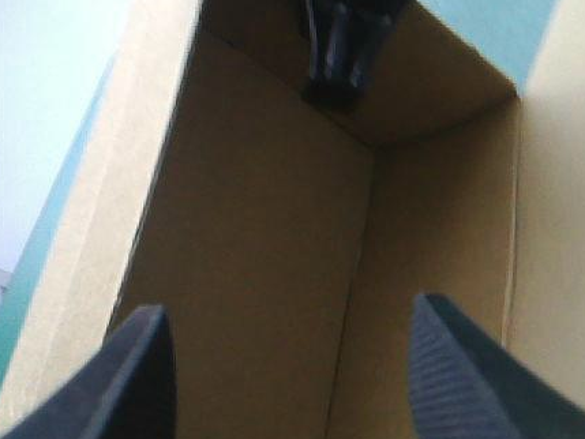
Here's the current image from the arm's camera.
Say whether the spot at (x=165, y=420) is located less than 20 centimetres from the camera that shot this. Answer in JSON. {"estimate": true}
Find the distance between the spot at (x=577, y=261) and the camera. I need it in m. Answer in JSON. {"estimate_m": 0.294}
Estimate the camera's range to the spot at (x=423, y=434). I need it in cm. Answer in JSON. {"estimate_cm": 11.3}
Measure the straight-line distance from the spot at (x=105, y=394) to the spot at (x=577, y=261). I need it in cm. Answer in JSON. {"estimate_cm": 25.3}
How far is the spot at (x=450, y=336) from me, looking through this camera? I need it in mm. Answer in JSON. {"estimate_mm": 101}
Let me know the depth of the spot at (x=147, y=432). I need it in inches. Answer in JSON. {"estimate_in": 4.0}
